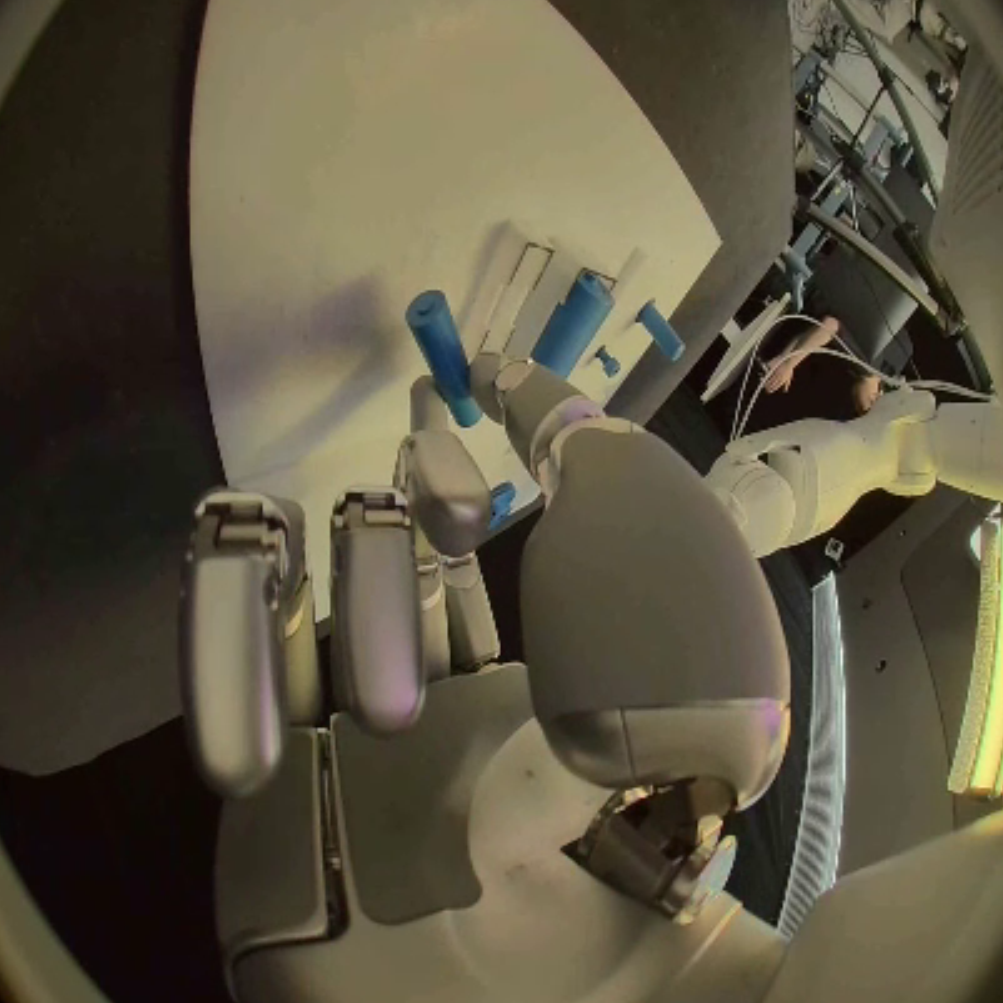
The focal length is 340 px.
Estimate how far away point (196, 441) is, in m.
0.097
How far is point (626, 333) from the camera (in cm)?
27.2
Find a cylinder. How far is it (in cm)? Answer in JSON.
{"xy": [574, 323], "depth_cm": 15.9}
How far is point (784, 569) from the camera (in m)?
1.859
